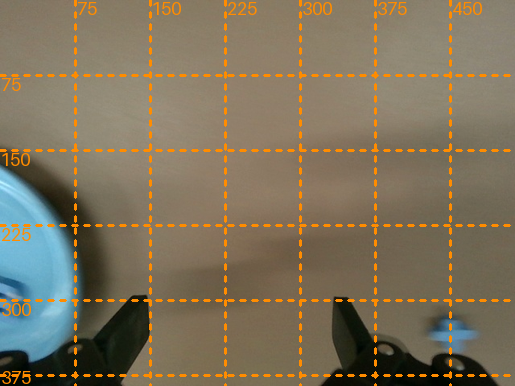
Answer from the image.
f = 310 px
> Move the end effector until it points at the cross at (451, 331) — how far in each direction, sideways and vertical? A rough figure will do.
Right 16 cm / down 5 cm
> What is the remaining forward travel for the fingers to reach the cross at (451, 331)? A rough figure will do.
7 cm
